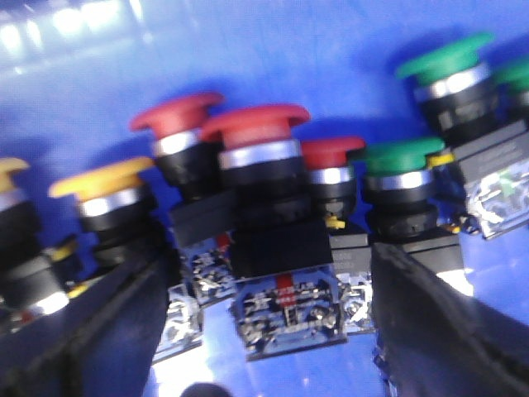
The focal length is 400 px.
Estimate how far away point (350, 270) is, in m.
0.154
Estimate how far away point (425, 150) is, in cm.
15.1
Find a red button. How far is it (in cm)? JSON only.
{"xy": [184, 113], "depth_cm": 14.7}
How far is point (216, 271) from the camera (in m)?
0.152
